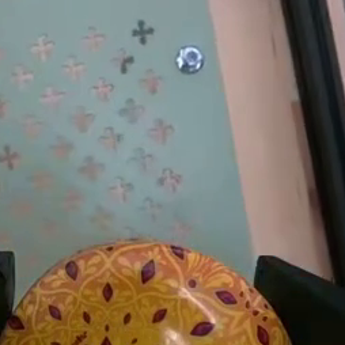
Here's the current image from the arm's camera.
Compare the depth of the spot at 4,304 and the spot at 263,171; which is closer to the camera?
the spot at 4,304
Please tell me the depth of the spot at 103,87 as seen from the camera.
approx. 13.7 cm
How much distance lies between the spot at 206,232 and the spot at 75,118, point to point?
approx. 5.4 cm
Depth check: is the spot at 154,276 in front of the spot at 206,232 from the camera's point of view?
yep
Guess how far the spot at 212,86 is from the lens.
approx. 14.6 cm
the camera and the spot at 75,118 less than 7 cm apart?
nope
